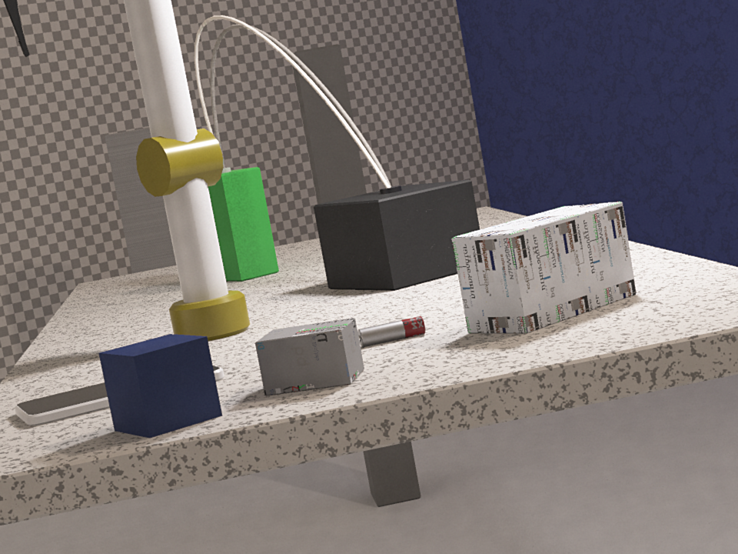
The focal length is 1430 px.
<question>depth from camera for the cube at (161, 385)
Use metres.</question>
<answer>0.898 m.</answer>
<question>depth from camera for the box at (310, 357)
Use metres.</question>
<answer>0.952 m.</answer>
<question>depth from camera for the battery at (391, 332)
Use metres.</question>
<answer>1.085 m.</answer>
